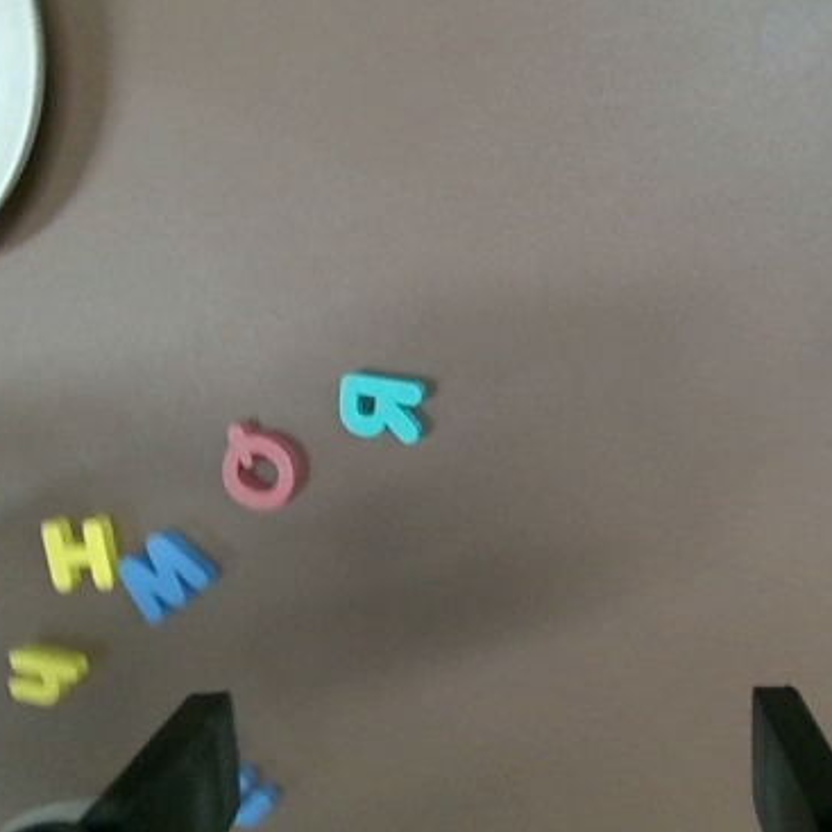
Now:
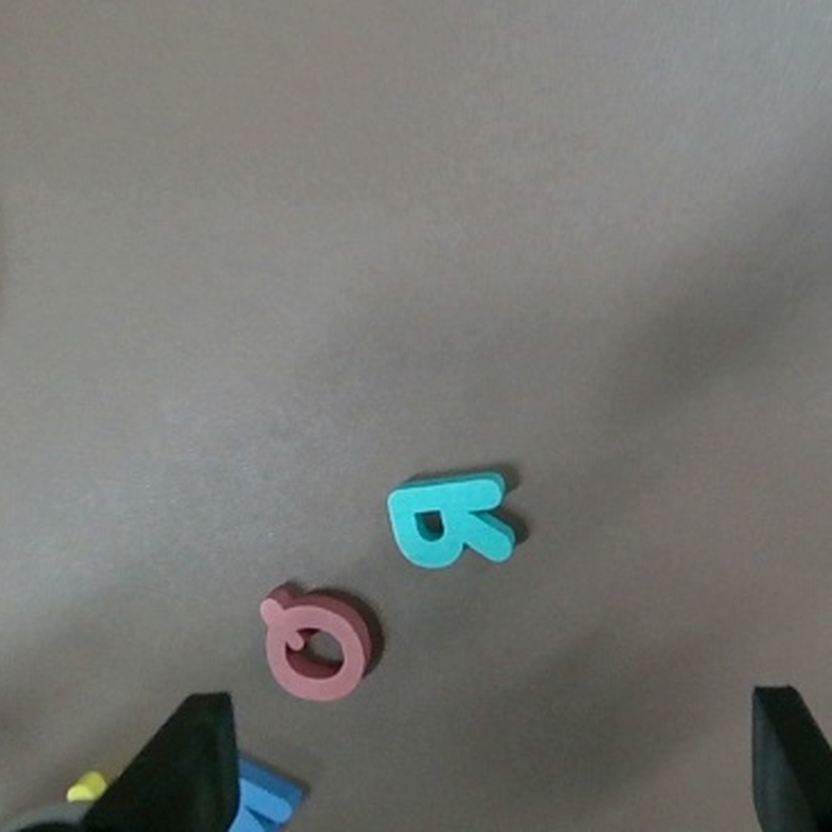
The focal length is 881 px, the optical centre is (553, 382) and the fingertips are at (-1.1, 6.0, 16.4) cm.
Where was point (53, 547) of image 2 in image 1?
[85, 346]
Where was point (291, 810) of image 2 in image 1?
[206, 582]
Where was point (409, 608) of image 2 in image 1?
[333, 460]
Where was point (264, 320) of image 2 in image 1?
[289, 232]
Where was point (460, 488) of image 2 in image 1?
[394, 386]
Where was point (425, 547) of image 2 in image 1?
[357, 419]
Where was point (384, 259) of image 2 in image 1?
[386, 215]
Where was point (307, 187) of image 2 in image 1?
[347, 150]
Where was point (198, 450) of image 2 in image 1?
[214, 307]
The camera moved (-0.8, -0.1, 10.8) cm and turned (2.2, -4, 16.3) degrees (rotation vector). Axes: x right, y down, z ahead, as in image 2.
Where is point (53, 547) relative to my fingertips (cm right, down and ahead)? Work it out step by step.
In image 1: (85, 346)
Lens distortion: small
Without the rotation = (85, 346) rotated by (-2.2, 4, -16.3) degrees = (173, 500)
Disparity in x = 173 - 53 = 120 px
Pixels from centre = 173 - 553 = -380 px
Depth = (focal length · move right - pixels from centre · move ahead) / disparity = (881 · (-0.8) - (-380) · 10.8) / 120 = (-704.8 - (-4104)) / 120 = 3399.2 / 120 = 28.3 cm
Right of the camera ≈ -16.3 cm
Down from the camera ≈ 5.4 cm
From the fingertips = (right, down, depth) - fingertips = (-16.3, 5.4, 28.3) - (-1.1, 6.0, 16.4) = (-15.2, -0.6, 11.9) cm
Between the fingers? no
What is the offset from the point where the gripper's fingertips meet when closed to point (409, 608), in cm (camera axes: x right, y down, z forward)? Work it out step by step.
In image 1: (333, 460)
Lens distortion: small
Without the rotation = (333, 460) rotated by (-2.2, 4, -16.3) degrees = (431, 542)
Disparity in y = 542 - 608 = -66 px
Pixels from centre = 542 - 382 = 160 px
Depth = (focal length · move down - pixels from centre · move ahead) / disparity = (881 · (-0.1) - 160 · 10.8) / (-66) = (-88.1 - 1728) / (-66) = -1816.1 / (-66) = 27.5 cm
Right of the camera = (x - centre x) · depth / focal length = (409 - 553) · 27.5 / 881 = -4.5 cm
Down from the camera = (y - centre y) · depth / focal length = (608 - 382) · 27.5 / 881 = 7.1 cm
From the fingertips = (right, down, depth) - fingertips = (-4.5, 7.1, 27.5) - (-1.1, 6.0, 16.4) = (-3.4, 1.1, 11.1) cm
Between the fingers? no
